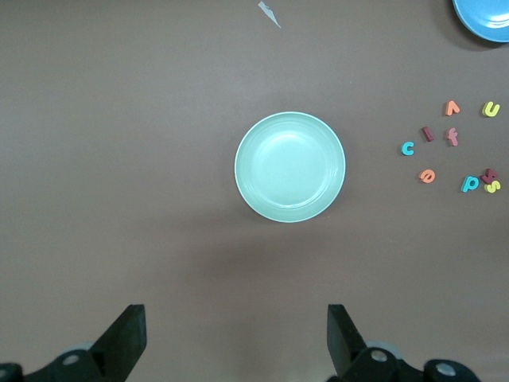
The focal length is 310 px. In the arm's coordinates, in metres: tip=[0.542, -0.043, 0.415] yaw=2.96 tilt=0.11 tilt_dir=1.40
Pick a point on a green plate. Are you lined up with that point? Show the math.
Green plate: pixel (290, 161)
Where the gripper would land: (250, 183)
Error right in the picture ≈ 0.074 m
Error up in the picture ≈ 0.040 m
Picture right, in the arm's axes = (cos(yaw), sin(yaw)) = (cos(2.96), sin(2.96)) = (-0.984, 0.181)
Picture up, in the arm's axes = (-sin(yaw), cos(yaw)) = (-0.181, -0.984)
Move = error right × picture right + error up × picture up = 0.074 × (-0.984, 0.181) + 0.040 × (-0.181, -0.984) = (-0.080, -0.026) m
Target = tip + move = (0.542, -0.043) + (-0.080, -0.026) = (0.462, -0.069) m
Length of the move = √((-0.080)² + (-0.026)²) = 0.084 m
Lined up (within 0.02 m)? 0.084 ≥ 0.02, so no
